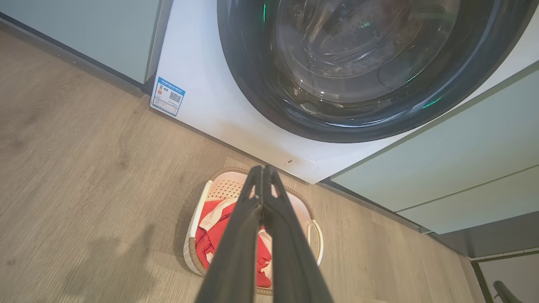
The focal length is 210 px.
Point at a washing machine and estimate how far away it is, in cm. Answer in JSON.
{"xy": [308, 79], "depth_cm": 42.9}
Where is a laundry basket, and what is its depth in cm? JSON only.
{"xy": [223, 186], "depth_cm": 51.3}
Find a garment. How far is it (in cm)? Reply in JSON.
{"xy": [217, 208], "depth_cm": 50.1}
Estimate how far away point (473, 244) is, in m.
1.168
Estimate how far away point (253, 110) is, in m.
0.515
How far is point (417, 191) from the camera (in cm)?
77.3
